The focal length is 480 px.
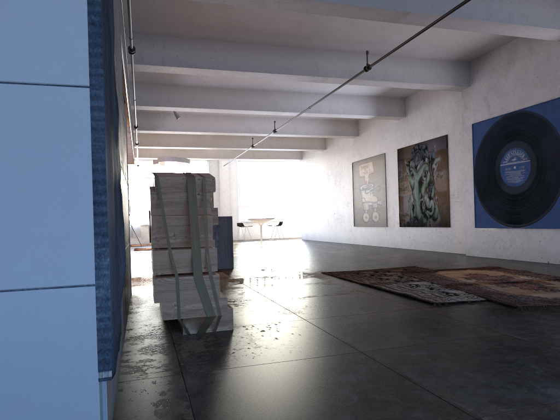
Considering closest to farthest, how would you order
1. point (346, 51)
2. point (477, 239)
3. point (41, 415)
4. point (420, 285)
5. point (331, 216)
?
1. point (41, 415)
2. point (420, 285)
3. point (346, 51)
4. point (477, 239)
5. point (331, 216)

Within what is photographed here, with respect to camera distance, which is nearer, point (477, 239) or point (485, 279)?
point (485, 279)

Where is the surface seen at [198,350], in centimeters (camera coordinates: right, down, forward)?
(-68, 86, 323)

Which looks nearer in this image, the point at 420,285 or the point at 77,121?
the point at 77,121

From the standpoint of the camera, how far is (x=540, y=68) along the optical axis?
815 centimetres

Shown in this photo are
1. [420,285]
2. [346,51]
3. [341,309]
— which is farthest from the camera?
[346,51]

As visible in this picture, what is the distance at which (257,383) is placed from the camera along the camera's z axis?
253 centimetres

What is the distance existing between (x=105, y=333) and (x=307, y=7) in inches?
208

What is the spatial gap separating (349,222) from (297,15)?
969 cm

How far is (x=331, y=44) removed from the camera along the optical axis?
8.65 m

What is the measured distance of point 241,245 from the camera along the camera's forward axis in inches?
696

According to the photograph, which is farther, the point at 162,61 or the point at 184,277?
the point at 162,61

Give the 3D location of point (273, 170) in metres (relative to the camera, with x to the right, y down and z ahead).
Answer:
(-1.32, -2.43, 23.68)

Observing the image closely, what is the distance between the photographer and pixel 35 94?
1.66m

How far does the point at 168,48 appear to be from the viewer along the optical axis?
8047 mm

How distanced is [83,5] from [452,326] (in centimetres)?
319

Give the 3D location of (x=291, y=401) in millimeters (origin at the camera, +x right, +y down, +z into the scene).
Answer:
(-43, 846, 2263)

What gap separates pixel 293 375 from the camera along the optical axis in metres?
2.64

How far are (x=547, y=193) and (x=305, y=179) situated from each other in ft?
43.2

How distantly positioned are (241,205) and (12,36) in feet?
70.9

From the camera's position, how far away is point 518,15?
22.1ft

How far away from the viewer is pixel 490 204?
9402 millimetres

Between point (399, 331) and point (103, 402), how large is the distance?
2347 mm
